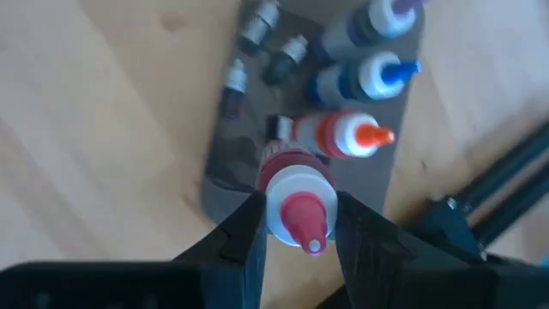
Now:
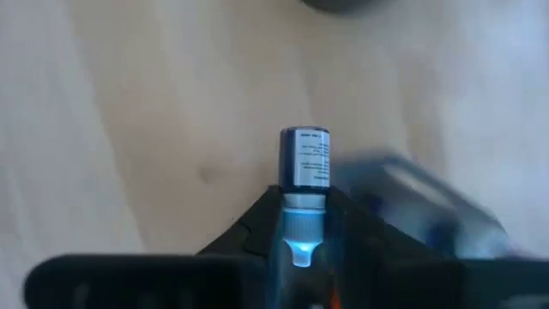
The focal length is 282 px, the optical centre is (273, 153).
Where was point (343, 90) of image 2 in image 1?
out of view
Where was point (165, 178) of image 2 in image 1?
[138, 30]
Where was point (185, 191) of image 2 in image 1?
[157, 39]
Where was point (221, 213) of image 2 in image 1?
[191, 53]
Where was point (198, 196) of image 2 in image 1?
[168, 42]
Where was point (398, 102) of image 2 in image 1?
out of view
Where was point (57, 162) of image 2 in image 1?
[53, 29]
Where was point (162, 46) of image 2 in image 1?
out of view
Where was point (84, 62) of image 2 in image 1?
out of view
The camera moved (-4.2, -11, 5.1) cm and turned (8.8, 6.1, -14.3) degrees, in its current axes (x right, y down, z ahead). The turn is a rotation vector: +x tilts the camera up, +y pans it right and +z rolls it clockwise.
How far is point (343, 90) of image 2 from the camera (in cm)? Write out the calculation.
In image 1: out of view, so can't triangulate
Depth ≈ 22.9 cm
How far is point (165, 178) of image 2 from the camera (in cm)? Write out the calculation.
In image 1: (138, 30)
Lens distortion: small
Corrected for the turn = (138, 30) rotated by (-8.8, -6.1, 14.3) degrees = (139, 41)
Parallax in y = 41 − 178 = -137 px
Pixels from centre = 41 − 153 = -112 px
Depth = (focal length × move down − pixels from centre × move ahead) ÷ parallax = (282 × (-11) − (-112) × 5.1) ÷ (-137) = (-3102 − (-571.2)) ÷ (-137) = -2530.8 ÷ (-137) = 18.5 cm
